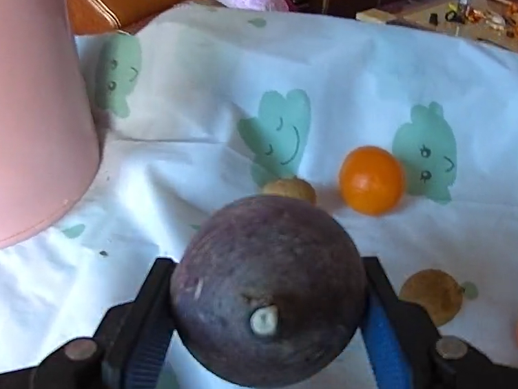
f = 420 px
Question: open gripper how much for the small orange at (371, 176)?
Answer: About 3.7 cm.

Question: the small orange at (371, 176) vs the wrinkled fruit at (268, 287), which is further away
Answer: The small orange.

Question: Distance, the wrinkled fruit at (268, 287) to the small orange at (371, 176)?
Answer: About 13.8 cm.

